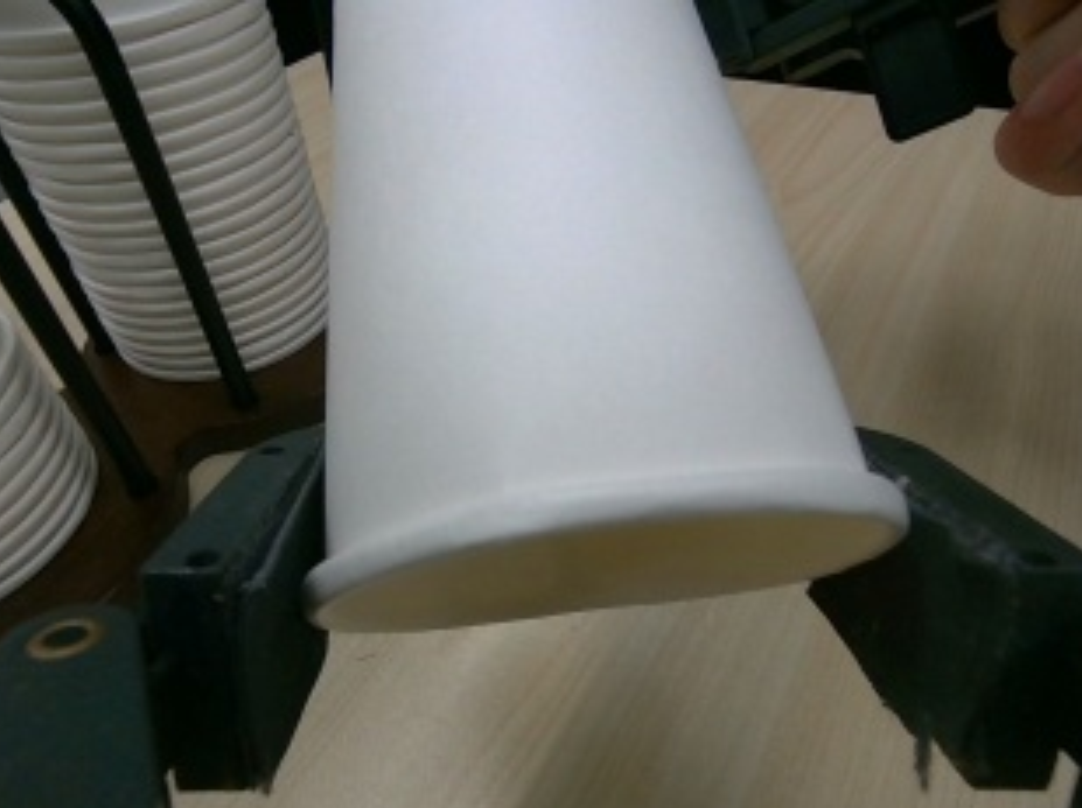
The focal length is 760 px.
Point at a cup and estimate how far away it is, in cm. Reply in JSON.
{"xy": [565, 264], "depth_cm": 6.3}
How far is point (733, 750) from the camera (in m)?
0.148
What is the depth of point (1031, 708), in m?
0.065
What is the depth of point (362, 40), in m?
0.082
